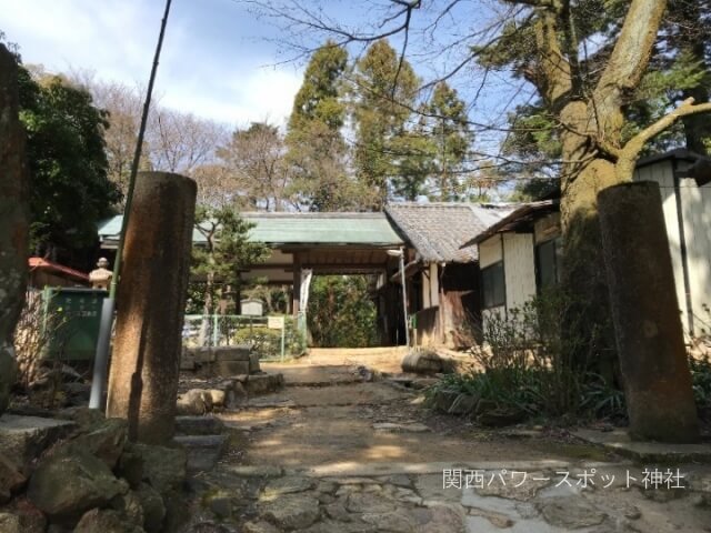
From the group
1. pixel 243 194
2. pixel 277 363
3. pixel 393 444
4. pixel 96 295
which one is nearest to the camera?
pixel 393 444

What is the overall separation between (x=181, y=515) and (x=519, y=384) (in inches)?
158

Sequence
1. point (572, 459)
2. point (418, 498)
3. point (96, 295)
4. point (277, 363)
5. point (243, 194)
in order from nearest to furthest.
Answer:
point (418, 498) < point (572, 459) < point (96, 295) < point (277, 363) < point (243, 194)

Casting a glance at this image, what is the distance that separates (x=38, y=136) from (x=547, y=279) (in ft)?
36.6

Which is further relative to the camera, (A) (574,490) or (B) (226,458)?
(B) (226,458)

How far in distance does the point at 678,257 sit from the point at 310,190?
1775 cm

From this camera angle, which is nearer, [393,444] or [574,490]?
[574,490]

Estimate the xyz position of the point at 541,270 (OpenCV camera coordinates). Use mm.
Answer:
(3909, 82, 11664)

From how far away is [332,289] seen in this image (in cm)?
2205

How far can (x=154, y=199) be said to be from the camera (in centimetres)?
397

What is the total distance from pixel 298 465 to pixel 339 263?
14146 mm

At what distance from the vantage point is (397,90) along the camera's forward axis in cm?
752

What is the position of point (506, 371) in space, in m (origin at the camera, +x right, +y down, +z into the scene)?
(1.60, 1.12, 5.91)

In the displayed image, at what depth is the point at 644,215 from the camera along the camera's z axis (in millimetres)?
4465

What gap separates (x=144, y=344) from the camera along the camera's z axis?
12.5ft

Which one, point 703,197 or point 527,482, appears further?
point 703,197

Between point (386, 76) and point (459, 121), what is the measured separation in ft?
6.88

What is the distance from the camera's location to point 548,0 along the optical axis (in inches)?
275

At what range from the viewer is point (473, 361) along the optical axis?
8.88m

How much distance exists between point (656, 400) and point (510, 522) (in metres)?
1.85

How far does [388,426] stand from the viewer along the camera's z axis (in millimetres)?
5691

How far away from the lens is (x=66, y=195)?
13.3 meters

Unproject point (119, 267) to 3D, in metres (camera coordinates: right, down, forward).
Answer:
(-1.50, 0.00, 3.54)
